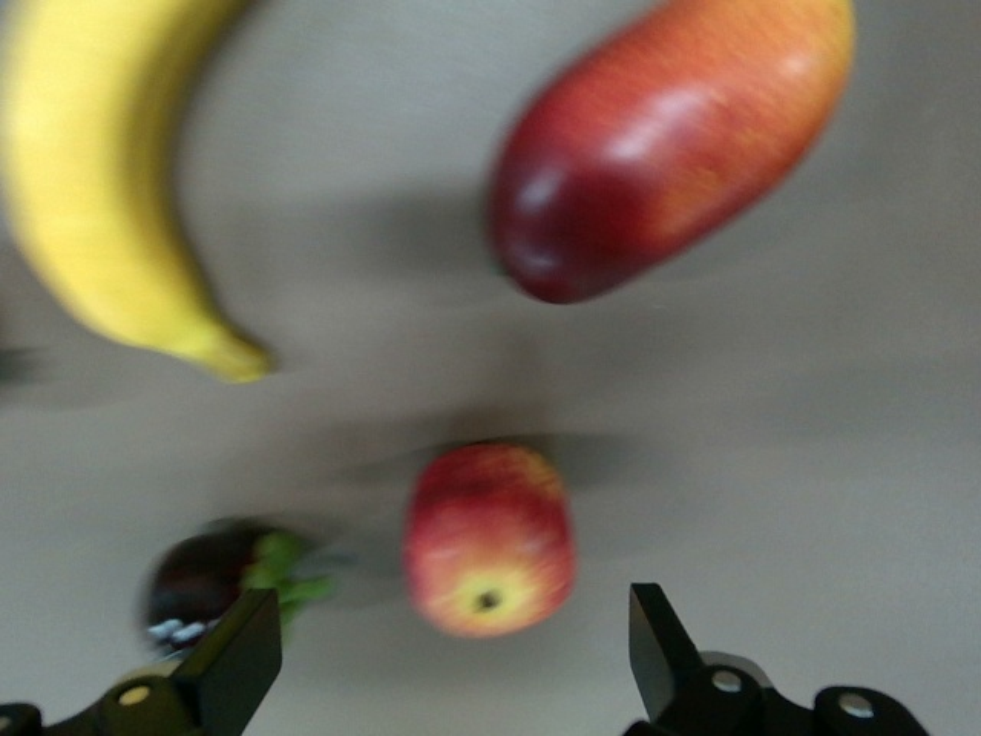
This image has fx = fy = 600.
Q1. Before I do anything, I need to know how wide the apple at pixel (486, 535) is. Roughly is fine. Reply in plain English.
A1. It measures about 6 cm.

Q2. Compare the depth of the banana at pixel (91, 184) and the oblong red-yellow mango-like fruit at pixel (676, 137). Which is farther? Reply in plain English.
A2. The banana is the farther one.

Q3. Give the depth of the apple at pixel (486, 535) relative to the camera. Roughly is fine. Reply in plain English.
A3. It's 21 cm away.

